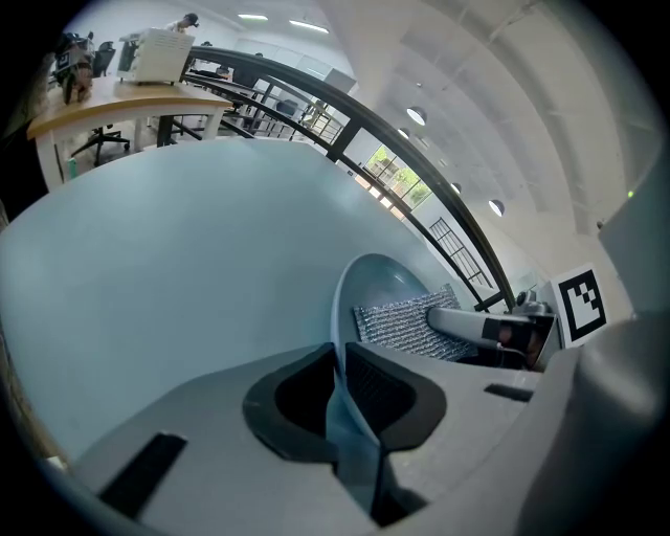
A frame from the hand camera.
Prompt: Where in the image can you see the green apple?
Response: no green apple in this image

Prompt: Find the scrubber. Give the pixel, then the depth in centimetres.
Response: (403, 322), 16.5 cm

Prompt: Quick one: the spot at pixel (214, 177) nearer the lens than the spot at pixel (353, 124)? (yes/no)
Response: yes

